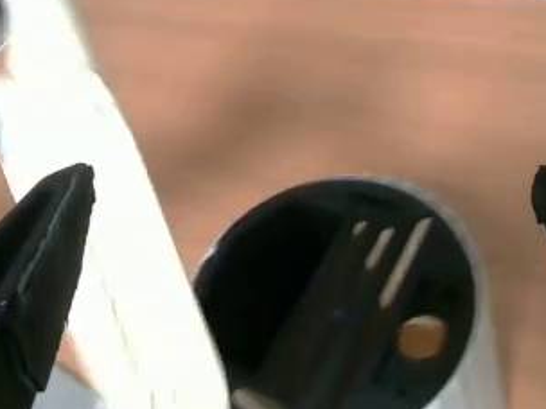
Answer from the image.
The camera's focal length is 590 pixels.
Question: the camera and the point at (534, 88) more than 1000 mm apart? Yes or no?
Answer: no

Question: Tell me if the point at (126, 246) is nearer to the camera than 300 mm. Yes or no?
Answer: yes

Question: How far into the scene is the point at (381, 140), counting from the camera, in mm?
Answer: Roughly 628 mm.

